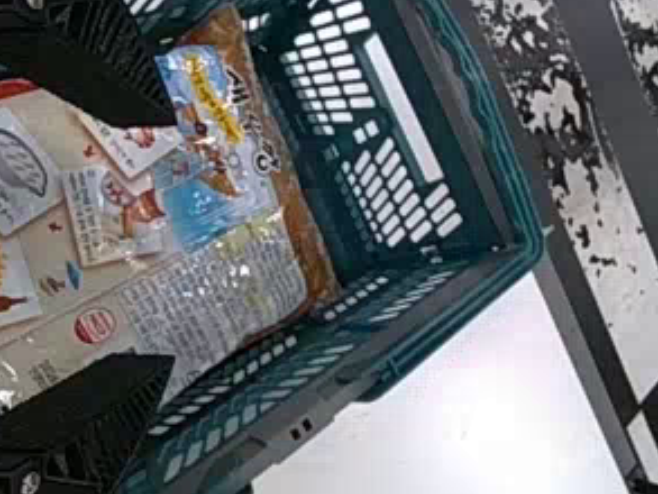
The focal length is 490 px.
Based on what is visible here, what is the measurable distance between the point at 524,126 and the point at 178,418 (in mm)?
1552

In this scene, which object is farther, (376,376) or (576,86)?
(576,86)

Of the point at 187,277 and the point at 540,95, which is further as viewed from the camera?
the point at 540,95

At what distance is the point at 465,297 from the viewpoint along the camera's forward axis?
0.721ft

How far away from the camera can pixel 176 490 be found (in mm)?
173

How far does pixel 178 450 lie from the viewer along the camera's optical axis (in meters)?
0.209

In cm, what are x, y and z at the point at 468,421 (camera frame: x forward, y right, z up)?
(40.6, 11.7, -14.6)

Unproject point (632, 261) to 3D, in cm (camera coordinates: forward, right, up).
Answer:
(173.5, 110.8, -5.3)

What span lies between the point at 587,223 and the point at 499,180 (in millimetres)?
1620

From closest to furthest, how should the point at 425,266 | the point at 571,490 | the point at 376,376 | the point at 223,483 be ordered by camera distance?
the point at 223,483 → the point at 376,376 → the point at 425,266 → the point at 571,490

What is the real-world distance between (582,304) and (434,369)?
4.665 feet

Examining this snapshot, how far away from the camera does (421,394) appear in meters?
0.389

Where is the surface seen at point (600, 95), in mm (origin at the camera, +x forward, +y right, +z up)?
(1748, 1003, 561)

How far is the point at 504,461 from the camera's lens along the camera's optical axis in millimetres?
419

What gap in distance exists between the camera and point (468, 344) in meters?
0.414

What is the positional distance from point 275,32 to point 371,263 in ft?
0.564

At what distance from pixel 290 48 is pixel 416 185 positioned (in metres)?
0.129

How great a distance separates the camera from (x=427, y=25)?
0.737 feet

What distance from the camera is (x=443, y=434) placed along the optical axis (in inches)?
15.53

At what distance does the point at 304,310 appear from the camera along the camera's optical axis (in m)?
0.279

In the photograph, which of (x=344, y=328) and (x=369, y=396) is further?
(x=344, y=328)

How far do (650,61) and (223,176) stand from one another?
2.273 meters

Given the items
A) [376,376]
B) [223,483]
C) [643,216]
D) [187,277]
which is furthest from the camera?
[643,216]
